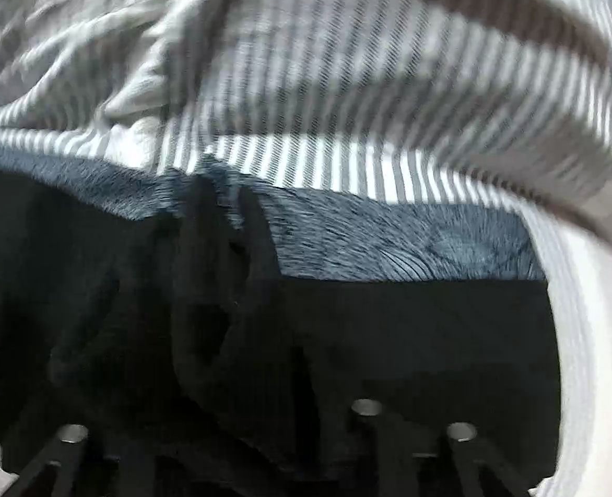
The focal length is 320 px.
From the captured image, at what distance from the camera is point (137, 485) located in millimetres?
44

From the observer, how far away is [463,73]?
184mm

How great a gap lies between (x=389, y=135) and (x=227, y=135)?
0.448 ft

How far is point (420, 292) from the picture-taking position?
0.567 ft

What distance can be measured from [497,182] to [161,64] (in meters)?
0.31

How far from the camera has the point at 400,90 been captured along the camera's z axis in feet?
0.69

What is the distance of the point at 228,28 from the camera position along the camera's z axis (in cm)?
19.2

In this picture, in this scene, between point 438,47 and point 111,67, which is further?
point 111,67

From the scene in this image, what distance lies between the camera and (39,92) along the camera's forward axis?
0.19m

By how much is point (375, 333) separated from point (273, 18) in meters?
0.21

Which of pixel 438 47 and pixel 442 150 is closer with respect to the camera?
pixel 438 47

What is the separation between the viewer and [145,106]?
234mm

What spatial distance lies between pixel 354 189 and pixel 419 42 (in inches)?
4.79

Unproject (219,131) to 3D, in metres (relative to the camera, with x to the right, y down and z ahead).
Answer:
(-0.072, -0.101, 0.257)

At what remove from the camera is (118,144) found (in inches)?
9.26

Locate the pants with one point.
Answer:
(218, 304)

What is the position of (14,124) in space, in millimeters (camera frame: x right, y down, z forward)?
(-284, -134, 205)
